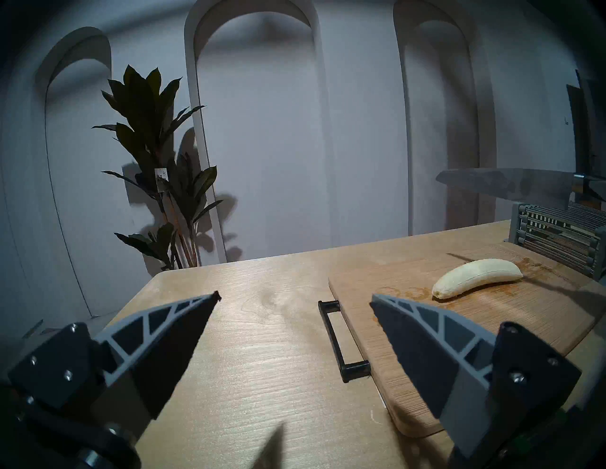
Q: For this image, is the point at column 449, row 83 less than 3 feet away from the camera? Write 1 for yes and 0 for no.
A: 0
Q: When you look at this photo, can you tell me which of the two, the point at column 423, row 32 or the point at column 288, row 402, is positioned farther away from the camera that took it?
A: The point at column 423, row 32.
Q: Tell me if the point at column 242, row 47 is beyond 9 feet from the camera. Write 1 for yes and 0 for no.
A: 0
